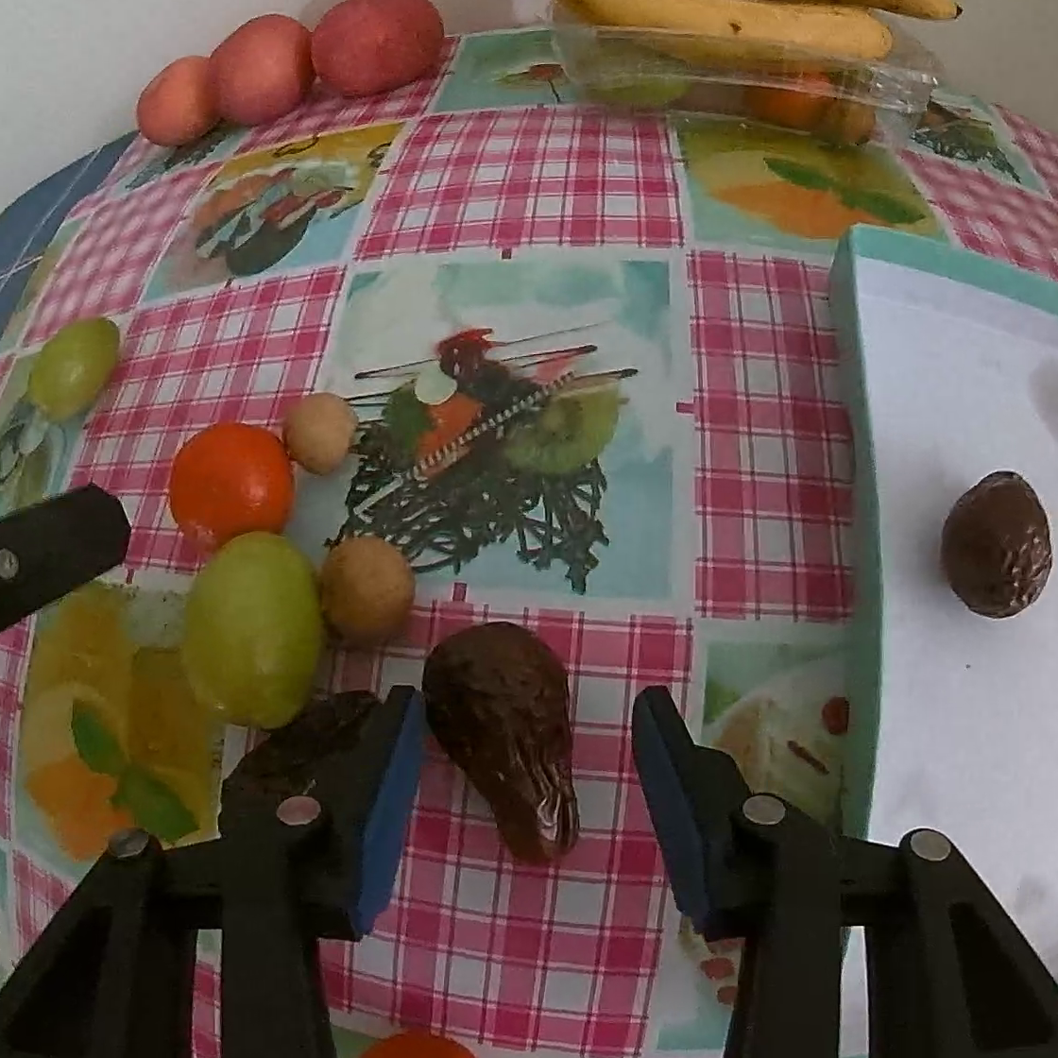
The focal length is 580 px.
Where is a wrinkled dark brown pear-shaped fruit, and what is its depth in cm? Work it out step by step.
Location: (497, 690)
Edges: (443, 748), (570, 738)
Apparent span = √((570 - 443)² + (748 - 738)²) = 127 px
Real span ≈ 2.7 cm
Depth = focal length · real span / apparent span = 580 · 2.7 / 127 = 12.3 cm
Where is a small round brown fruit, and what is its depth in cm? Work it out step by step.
Location: (366, 574)
Edges: (366, 536), (366, 644)
Apparent span = 644 - 536 = 108 px
Real span ≈ 2.7 cm
Depth = focal length · real span / apparent span = 580 · 2.7 / 108 = 14.5 cm
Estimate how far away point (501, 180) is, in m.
0.20
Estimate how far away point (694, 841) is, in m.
0.07
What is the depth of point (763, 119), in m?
0.20
